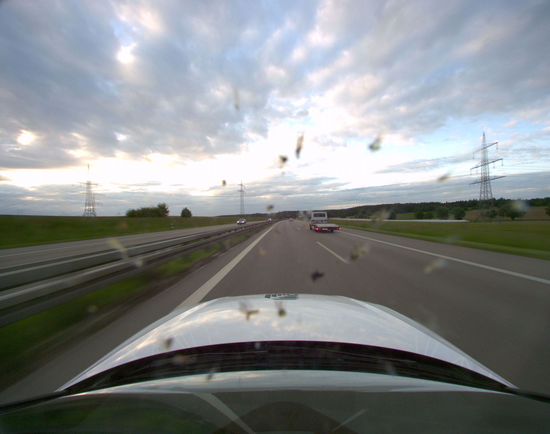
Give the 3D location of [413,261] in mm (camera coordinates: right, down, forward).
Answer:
(4452, 1503, 6818)

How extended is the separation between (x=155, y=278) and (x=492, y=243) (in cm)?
1516

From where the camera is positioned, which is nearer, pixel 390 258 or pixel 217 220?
pixel 390 258

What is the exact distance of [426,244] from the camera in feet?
36.0

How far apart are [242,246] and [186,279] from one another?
19.4ft

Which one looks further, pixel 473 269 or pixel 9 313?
pixel 473 269

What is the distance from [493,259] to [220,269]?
365 inches

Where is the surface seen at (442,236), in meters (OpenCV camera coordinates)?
(11.55, 1.44, 14.56)

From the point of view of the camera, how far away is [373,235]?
1622 cm

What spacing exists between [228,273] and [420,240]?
1223cm

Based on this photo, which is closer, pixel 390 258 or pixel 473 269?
pixel 473 269

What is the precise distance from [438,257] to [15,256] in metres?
20.1

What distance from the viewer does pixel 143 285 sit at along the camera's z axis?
185 inches

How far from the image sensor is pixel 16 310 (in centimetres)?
238

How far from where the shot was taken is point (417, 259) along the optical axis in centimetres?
714

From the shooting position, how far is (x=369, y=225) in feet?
89.0

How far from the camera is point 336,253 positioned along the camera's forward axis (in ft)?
28.1

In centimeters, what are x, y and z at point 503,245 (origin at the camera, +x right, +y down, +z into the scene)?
(1018, 135, 930)

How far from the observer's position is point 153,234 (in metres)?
25.3

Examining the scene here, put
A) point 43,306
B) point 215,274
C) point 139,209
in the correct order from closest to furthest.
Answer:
point 43,306
point 215,274
point 139,209

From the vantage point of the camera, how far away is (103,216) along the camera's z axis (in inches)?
1352

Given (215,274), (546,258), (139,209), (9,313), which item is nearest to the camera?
(9,313)

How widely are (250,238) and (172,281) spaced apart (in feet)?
33.8
